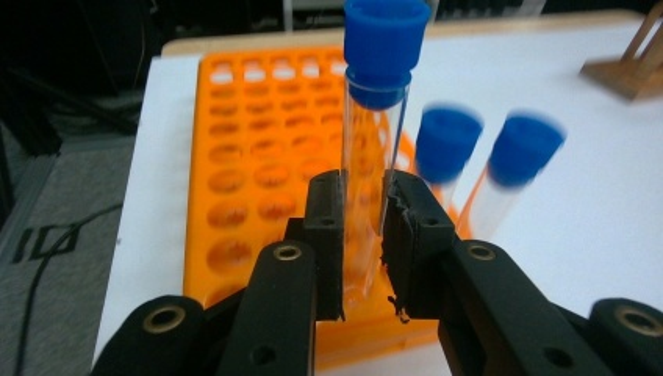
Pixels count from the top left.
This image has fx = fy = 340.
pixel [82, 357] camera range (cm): 73.4
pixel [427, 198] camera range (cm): 8.8
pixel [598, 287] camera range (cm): 19.2
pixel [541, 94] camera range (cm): 35.0
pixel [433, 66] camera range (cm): 38.4
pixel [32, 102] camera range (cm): 109.7
